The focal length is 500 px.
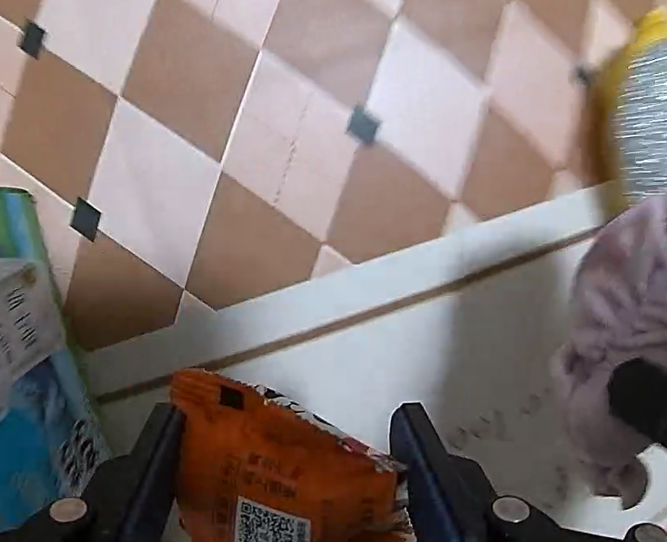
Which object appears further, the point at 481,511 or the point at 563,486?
the point at 563,486

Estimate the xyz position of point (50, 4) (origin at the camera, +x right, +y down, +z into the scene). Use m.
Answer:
(-0.120, -0.118, 0.167)

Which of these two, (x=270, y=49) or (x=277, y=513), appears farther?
(x=270, y=49)

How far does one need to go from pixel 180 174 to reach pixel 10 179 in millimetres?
77

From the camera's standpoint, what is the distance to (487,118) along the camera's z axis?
211mm

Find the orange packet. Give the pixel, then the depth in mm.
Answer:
(283, 504), 96 mm

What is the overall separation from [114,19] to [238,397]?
0.546 ft

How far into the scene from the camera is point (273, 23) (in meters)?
0.19

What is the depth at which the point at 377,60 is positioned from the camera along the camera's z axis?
198 millimetres

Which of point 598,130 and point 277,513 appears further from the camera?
point 598,130

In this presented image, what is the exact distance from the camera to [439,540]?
75 mm

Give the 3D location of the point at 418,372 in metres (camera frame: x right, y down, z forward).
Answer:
(0.040, 0.046, 0.224)

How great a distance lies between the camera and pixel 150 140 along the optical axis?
187 mm

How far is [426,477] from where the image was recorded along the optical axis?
0.282 feet

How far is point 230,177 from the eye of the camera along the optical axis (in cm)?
19.6

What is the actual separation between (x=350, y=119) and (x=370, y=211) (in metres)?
0.04

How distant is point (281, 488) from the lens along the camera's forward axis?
0.10 meters

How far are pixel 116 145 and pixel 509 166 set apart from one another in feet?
0.57
